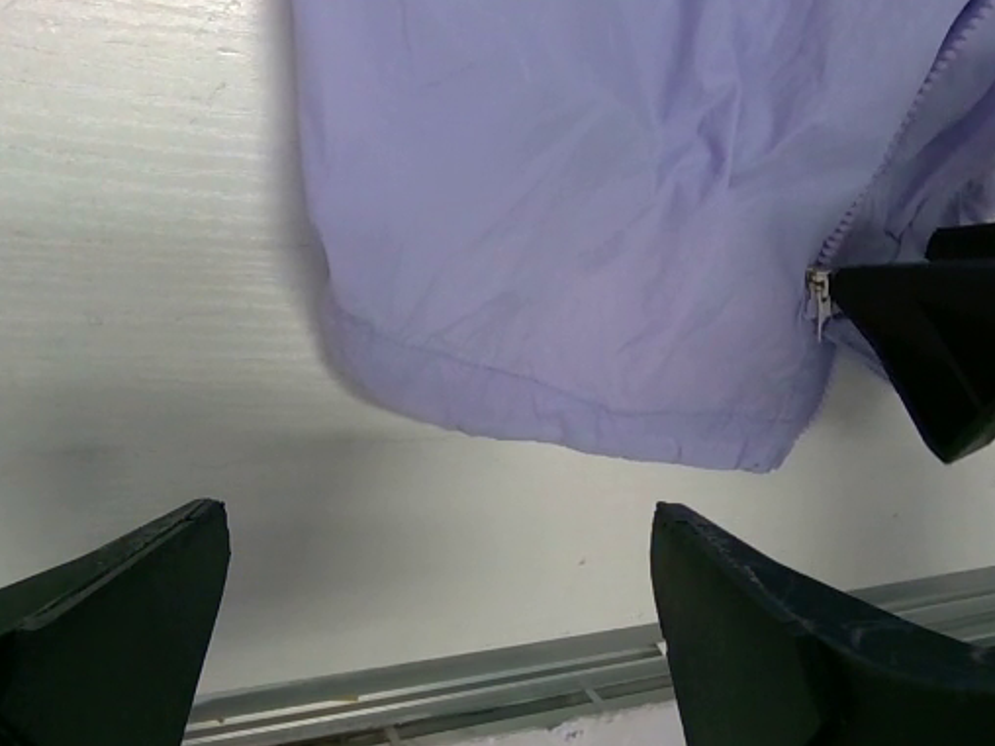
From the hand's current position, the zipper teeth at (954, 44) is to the right.
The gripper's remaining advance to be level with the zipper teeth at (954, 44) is 0.182 m.
